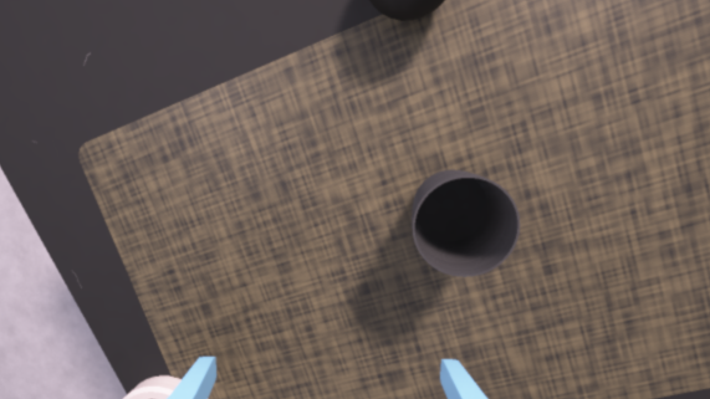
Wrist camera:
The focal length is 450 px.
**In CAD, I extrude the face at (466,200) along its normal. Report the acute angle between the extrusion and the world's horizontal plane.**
90°

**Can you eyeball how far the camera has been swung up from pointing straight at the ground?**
9°

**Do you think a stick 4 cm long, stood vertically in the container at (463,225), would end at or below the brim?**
yes

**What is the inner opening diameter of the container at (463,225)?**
5 cm

